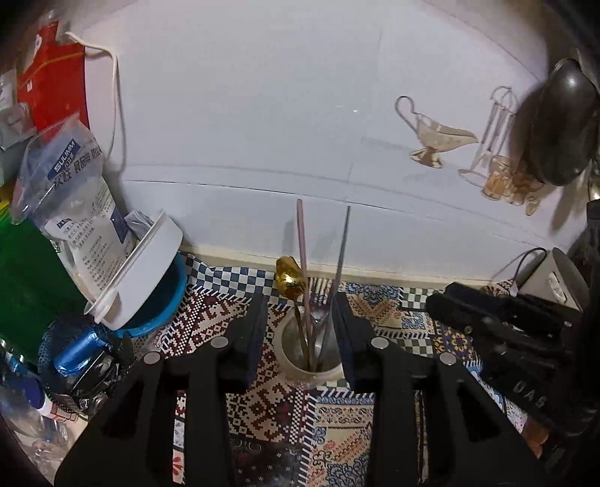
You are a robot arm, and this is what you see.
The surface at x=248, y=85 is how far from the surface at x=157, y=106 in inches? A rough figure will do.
5in

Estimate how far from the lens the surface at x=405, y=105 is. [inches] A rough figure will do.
8in

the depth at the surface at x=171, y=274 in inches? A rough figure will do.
13in

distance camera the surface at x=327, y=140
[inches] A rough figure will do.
10in

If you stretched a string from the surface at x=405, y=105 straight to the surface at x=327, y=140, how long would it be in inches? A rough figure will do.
4in

